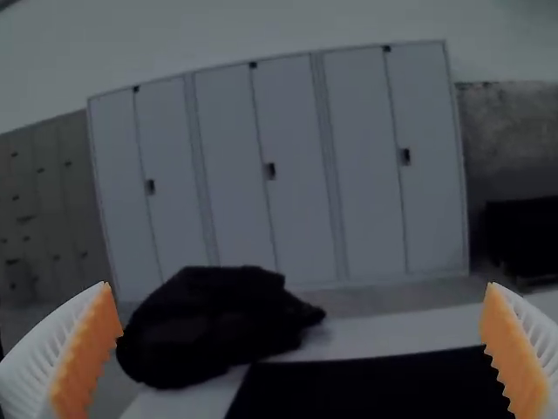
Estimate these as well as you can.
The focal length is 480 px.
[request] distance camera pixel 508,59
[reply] 3.52 meters
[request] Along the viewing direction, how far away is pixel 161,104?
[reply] 3.54 meters
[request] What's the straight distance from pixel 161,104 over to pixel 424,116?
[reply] 2.00 meters
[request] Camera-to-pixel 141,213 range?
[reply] 3.73 meters
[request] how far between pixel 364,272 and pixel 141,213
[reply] 1.84 meters
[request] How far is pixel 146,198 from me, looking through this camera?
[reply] 3.70 meters
